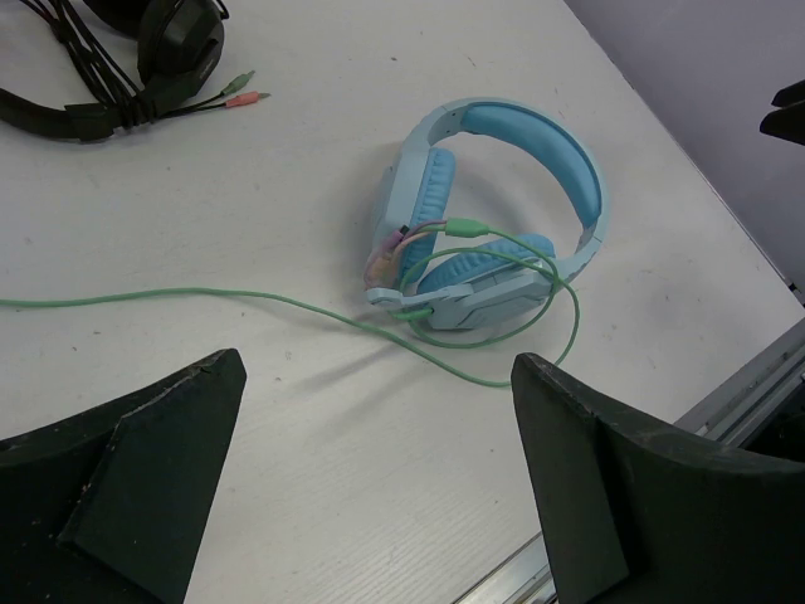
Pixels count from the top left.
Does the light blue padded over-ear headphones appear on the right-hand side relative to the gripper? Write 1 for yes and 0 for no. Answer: 1
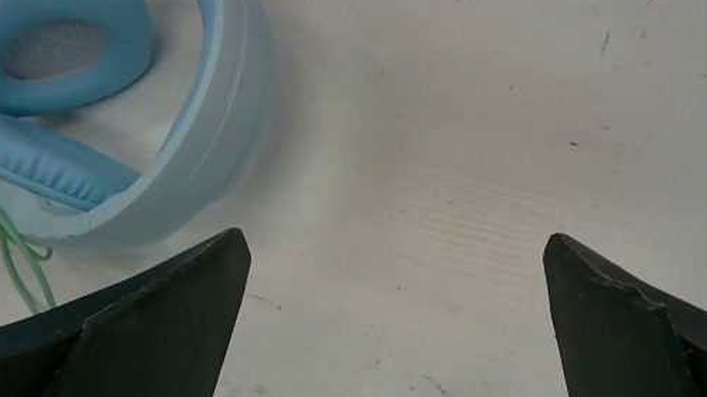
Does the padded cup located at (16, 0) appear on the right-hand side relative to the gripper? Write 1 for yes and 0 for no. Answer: 0
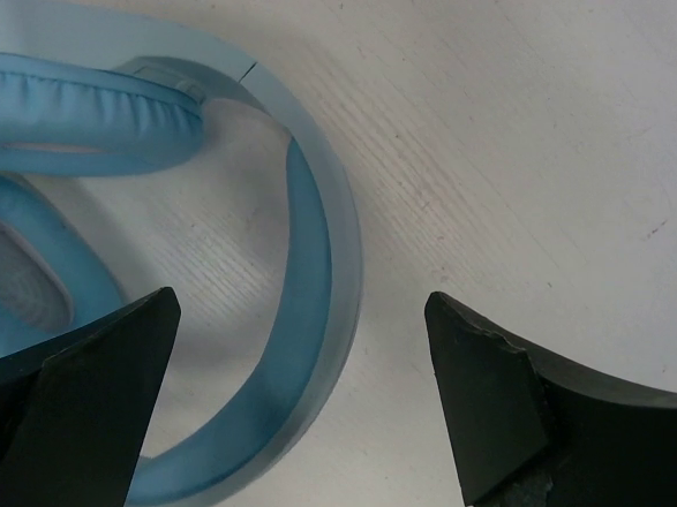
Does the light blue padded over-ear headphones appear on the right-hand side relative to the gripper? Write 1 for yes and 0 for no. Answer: 0
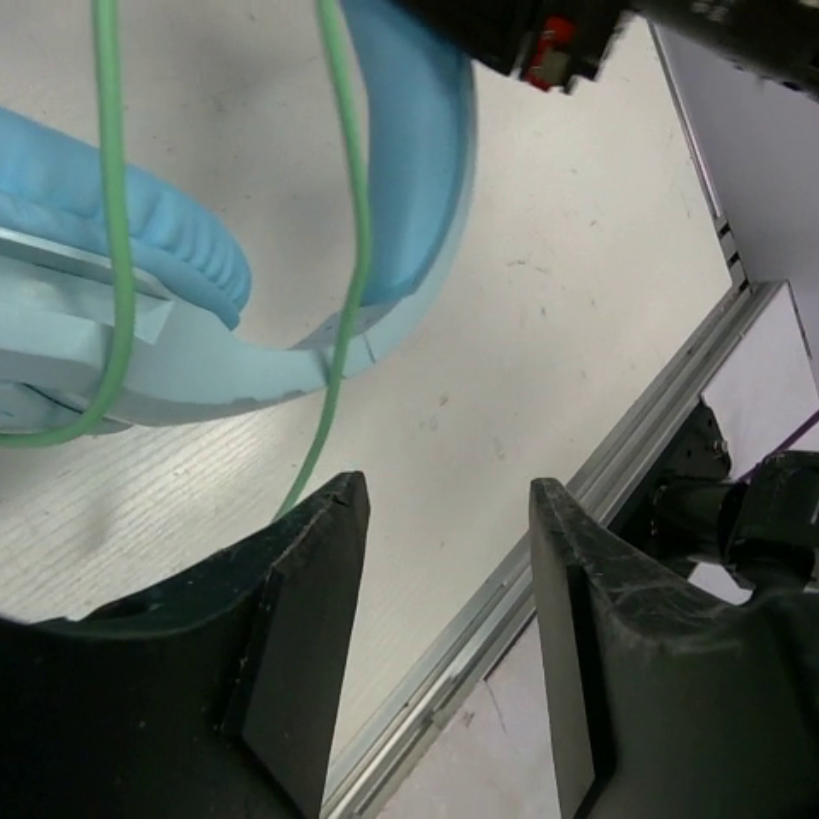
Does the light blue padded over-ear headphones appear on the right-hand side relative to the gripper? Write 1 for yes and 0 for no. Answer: 0
